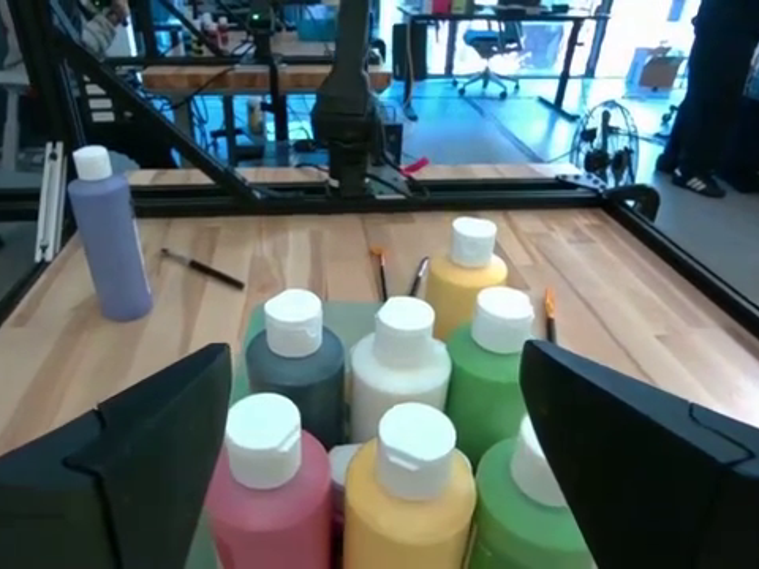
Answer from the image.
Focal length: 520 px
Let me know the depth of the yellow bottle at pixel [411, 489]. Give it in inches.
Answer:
6.9 in.
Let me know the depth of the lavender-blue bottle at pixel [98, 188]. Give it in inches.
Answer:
17.0 in.
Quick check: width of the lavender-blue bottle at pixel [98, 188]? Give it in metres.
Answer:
0.047 m.
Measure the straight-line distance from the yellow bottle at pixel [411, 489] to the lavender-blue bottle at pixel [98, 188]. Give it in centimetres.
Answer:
37.4 cm.
